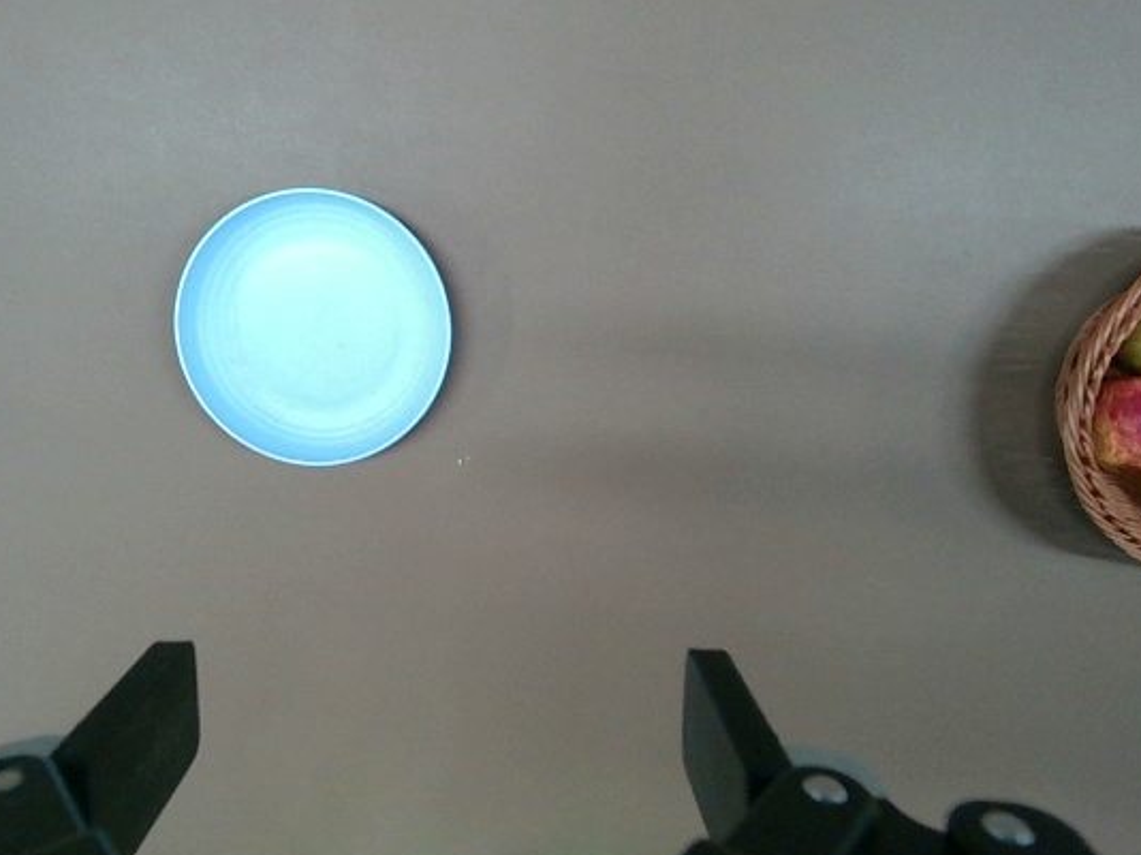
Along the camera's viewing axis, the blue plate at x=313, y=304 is 60.6 centimeters out.
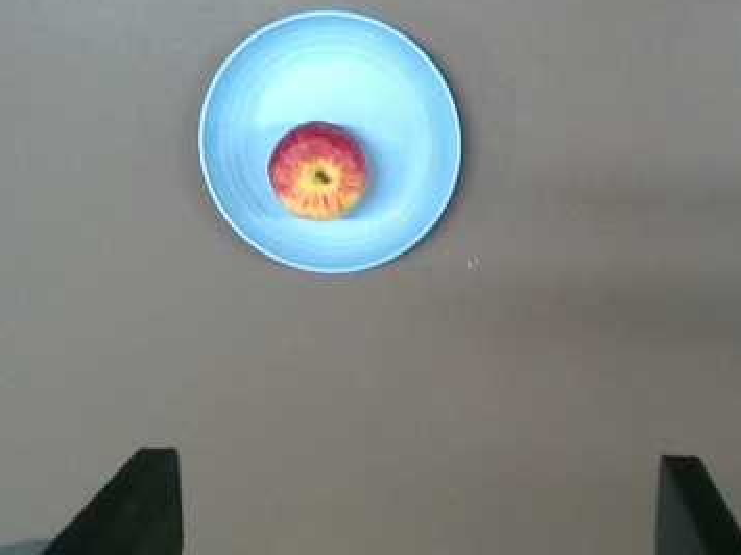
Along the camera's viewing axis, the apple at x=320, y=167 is 57.5 centimeters out.
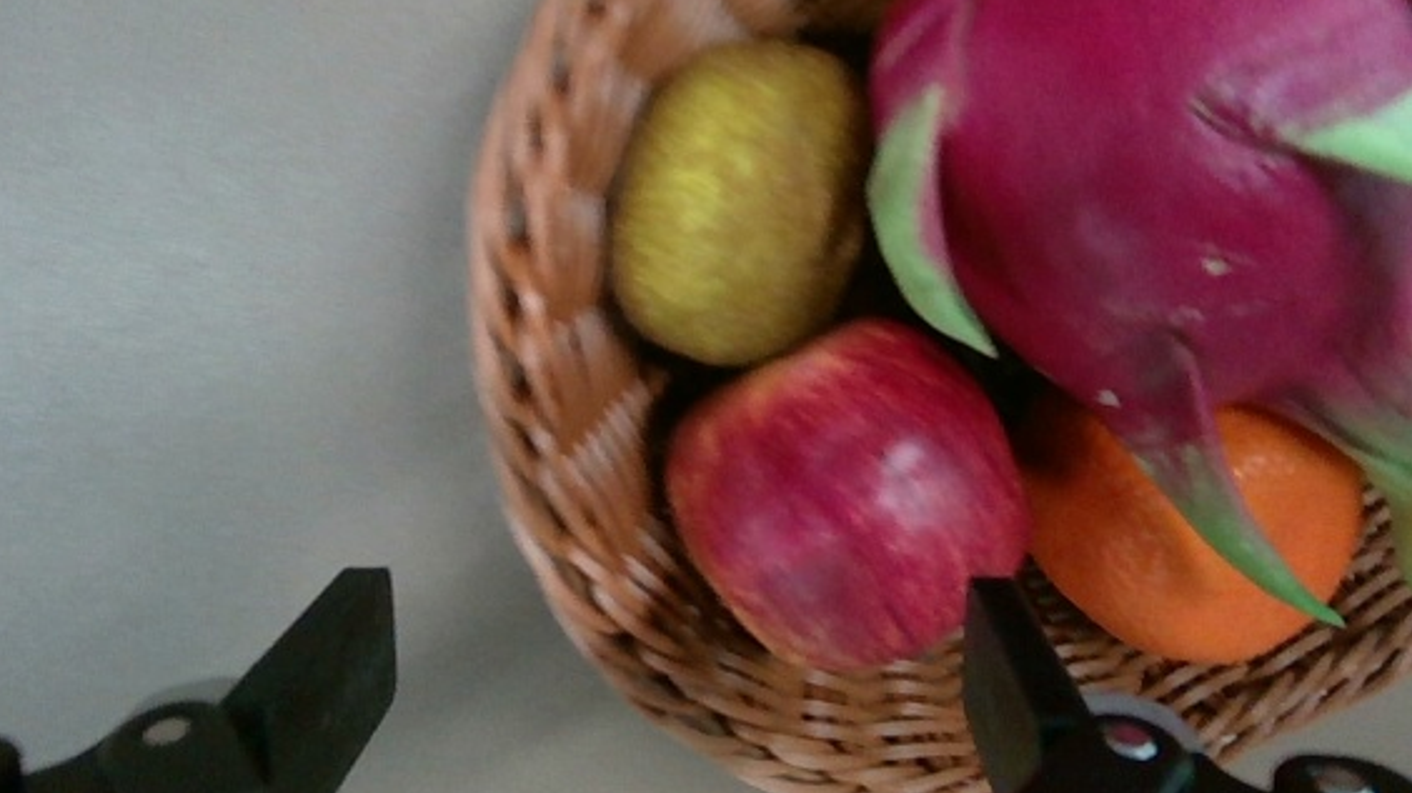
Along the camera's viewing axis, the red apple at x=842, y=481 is 18.1 centimeters out.
